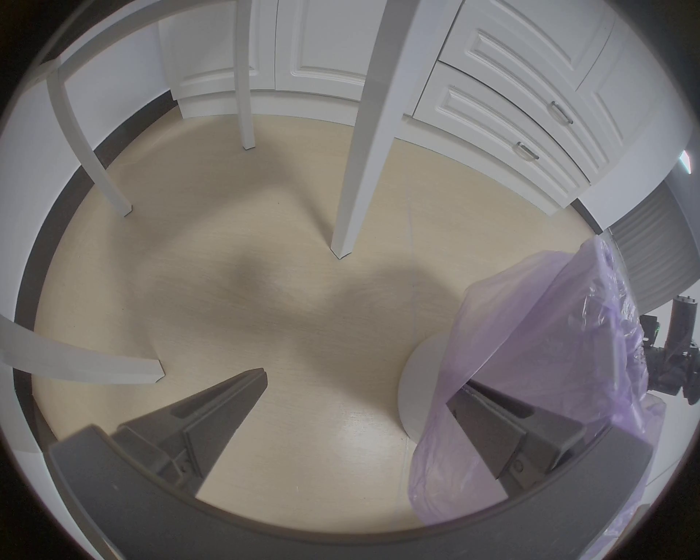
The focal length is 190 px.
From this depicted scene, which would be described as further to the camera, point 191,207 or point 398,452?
point 191,207

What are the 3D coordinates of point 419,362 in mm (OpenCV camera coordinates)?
(100, 116, 248)

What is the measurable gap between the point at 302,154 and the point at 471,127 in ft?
1.641

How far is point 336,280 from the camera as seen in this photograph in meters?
0.278

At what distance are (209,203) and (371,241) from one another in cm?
31.1

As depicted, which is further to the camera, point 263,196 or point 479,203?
point 479,203

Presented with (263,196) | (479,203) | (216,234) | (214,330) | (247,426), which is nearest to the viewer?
(247,426)

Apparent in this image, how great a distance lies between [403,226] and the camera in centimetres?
34.8

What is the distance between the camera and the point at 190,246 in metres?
0.253

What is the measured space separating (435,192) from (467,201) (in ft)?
0.351

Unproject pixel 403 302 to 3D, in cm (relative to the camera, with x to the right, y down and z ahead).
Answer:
(8.5, 3.4, 28.6)

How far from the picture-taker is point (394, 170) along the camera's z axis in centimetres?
42.1

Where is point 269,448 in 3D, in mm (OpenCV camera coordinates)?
(-99, 209, 176)

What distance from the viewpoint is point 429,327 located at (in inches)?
10.96

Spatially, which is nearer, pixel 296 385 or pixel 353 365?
pixel 296 385

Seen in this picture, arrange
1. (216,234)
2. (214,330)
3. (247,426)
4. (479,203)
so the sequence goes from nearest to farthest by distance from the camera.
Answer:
(247,426) < (214,330) < (216,234) < (479,203)

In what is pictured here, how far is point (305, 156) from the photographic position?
38.3 centimetres

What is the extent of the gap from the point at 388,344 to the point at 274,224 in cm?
26.0

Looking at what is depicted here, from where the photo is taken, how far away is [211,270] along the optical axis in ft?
0.809

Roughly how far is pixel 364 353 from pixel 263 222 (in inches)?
10.23

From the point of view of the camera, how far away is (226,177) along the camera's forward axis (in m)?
0.323

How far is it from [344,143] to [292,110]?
0.225m

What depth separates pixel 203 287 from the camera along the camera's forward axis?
0.773 feet
